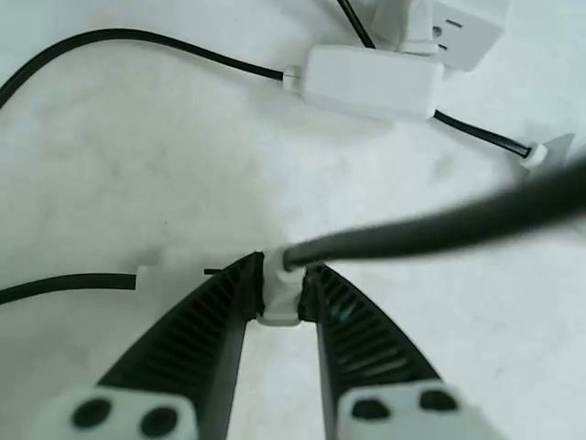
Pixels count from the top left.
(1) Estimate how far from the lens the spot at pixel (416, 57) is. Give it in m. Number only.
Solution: 0.137
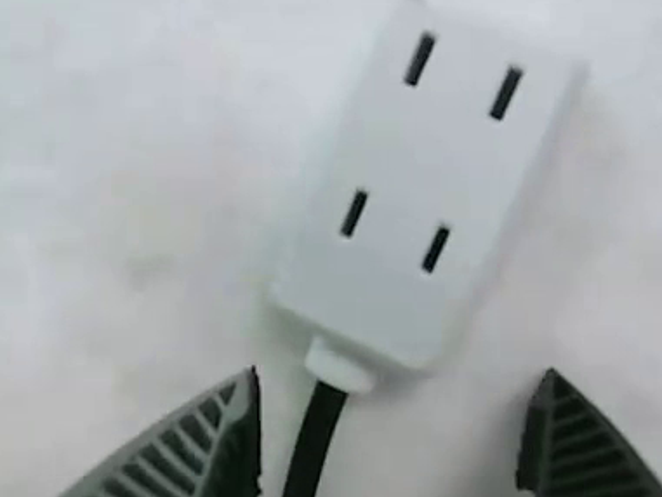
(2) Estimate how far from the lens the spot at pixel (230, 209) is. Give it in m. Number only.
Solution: 0.147
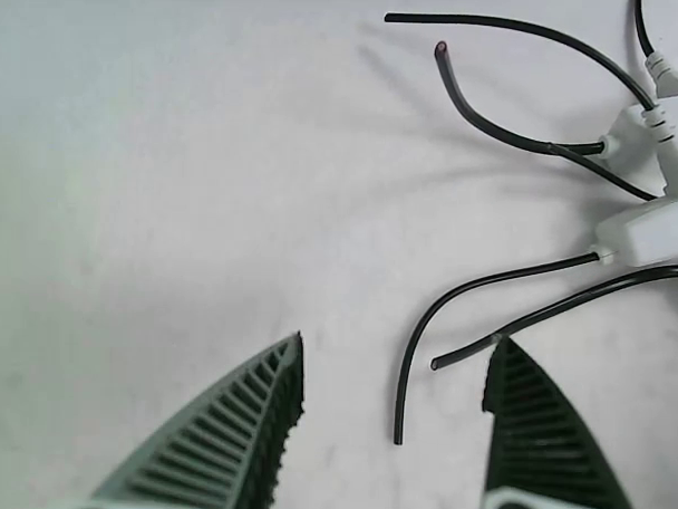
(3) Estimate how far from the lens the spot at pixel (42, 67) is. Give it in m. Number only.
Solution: 0.212
